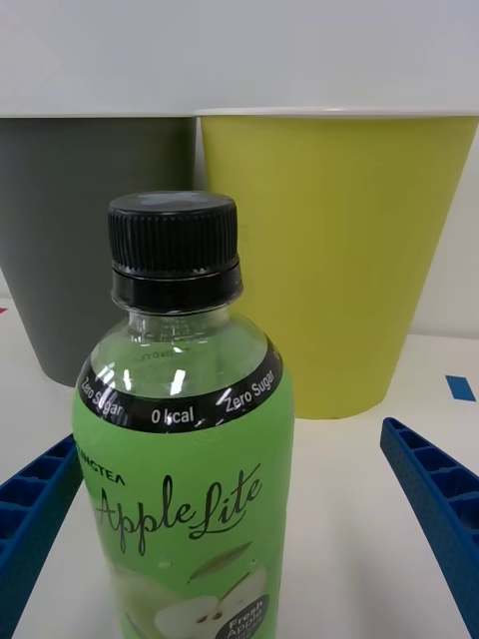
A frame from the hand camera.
distance camera the surface at [150, 273]
Measure in mm. A rough figure will do. Number only.
83
distance camera the surface at [224, 114]
Measure in mm. A rough figure will do. Number only.
234
distance camera the surface at [17, 602]
Measure in mm. A rough figure will do. Number only.
88
